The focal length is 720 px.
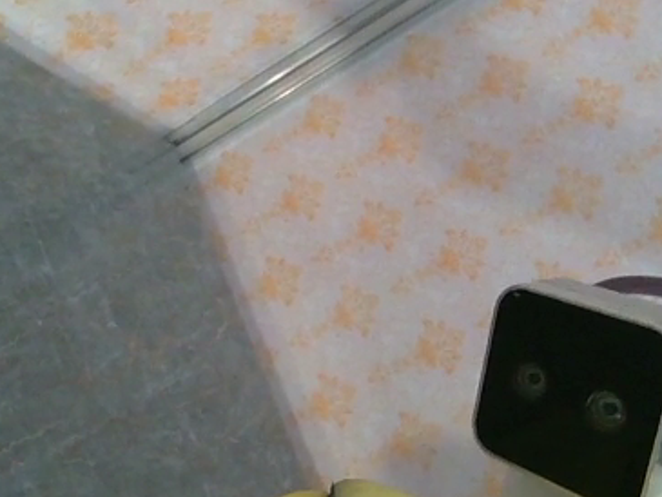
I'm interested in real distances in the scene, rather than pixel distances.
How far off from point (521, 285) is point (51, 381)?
0.335 m

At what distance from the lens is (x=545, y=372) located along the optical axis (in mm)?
158

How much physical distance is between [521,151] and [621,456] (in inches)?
23.46

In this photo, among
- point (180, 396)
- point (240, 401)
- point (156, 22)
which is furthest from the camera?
point (156, 22)

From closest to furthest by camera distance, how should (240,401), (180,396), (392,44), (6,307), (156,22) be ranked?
(6,307)
(180,396)
(240,401)
(156,22)
(392,44)

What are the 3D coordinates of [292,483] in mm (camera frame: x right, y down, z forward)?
(-34, 209, 632)

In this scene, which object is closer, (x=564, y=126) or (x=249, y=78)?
(x=564, y=126)

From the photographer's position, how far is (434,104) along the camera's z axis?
2.469 ft

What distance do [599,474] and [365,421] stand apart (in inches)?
22.82

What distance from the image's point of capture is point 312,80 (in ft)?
2.612

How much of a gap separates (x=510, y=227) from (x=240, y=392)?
30.5 cm

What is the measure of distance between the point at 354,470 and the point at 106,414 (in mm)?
332

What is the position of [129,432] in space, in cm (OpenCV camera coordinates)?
(-13.0, 11.9, 45.9)

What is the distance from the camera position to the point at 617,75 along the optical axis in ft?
2.270

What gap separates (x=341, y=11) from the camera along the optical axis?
30.07 inches

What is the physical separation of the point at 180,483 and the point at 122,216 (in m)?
0.232

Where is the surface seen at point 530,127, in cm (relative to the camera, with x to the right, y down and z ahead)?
(20.0, -12.1, 71.3)

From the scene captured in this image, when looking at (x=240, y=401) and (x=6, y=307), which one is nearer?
(x=6, y=307)

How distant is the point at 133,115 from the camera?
0.731m

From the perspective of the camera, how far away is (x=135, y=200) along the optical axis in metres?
0.637

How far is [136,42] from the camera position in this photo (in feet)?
2.227

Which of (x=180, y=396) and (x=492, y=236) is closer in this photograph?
(x=180, y=396)

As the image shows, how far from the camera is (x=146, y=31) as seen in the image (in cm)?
67.3
